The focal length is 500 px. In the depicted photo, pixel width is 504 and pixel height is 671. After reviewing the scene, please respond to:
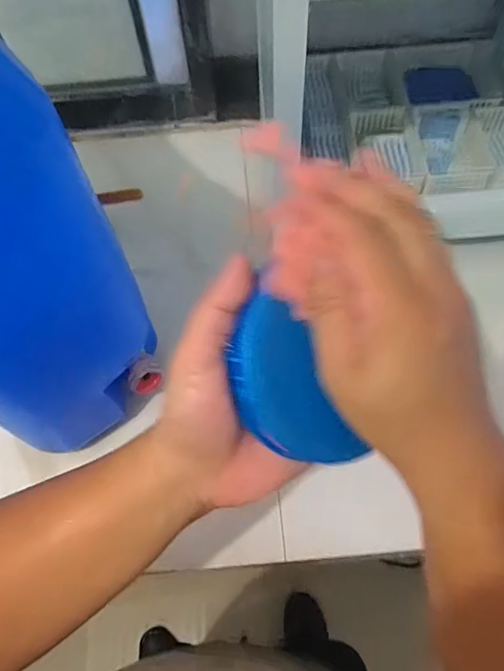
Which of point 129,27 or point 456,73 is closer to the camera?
point 129,27

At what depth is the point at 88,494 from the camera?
0.277 meters

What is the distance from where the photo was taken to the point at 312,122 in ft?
2.034

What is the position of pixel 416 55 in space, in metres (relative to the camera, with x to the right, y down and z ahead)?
(0.228, -0.389, 0.687)

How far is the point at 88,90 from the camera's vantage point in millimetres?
667

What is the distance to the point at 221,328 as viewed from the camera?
0.258 metres

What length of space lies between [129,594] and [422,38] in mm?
1538

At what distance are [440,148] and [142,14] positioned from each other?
0.406m

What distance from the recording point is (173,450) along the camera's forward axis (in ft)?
0.870

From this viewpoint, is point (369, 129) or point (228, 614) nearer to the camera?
point (369, 129)

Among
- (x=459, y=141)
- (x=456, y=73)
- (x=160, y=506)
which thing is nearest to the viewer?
(x=160, y=506)

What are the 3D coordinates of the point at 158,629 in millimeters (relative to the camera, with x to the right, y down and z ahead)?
(-227, 715, 1203)

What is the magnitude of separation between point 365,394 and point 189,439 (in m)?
0.096

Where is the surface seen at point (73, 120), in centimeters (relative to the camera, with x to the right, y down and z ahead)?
(-24.5, -29.6, 68.4)

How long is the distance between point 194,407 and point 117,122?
60.6 centimetres

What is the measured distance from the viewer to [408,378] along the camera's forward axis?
0.720 ft

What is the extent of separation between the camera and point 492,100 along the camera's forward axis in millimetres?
619

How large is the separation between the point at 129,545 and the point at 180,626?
139.0cm

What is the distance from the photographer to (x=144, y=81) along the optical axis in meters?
0.694

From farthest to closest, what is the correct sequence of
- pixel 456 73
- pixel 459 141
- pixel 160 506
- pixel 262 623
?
pixel 262 623 → pixel 456 73 → pixel 459 141 → pixel 160 506

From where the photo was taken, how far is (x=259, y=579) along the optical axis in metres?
1.455

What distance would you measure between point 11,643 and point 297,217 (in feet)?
0.871

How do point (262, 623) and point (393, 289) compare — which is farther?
point (262, 623)
